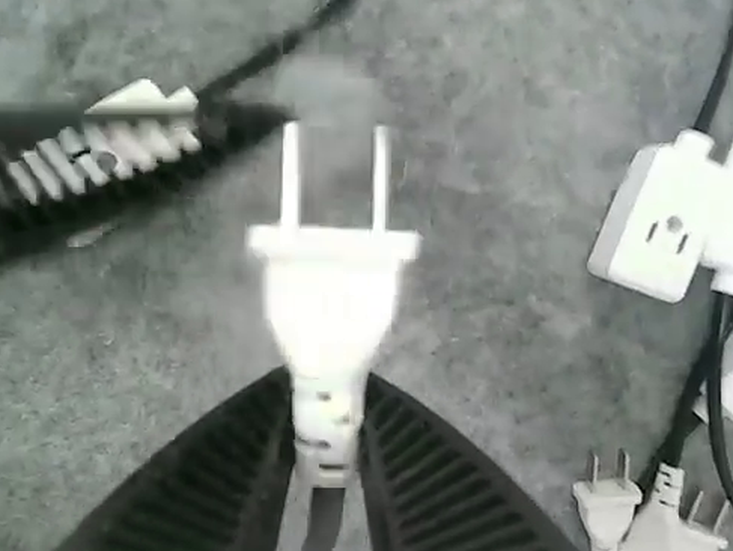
Query: Give me the range from the camera to pixel (455, 12). A rough figure will do. Reply in plain English.
Result: Pixel (455, 12) appears at a camera distance of 9 inches.
Query: Estimate how far from the lens the plug at pixel (330, 294) is. A rough figure will do. Reply in plain English.
Result: The depth of the plug at pixel (330, 294) is 4 inches.
Query: Which is the more distant of pixel (20, 452) and pixel (482, 535)? Reply in plain English.
Result: Between pixel (20, 452) and pixel (482, 535), the one lying at greater depth is pixel (20, 452).
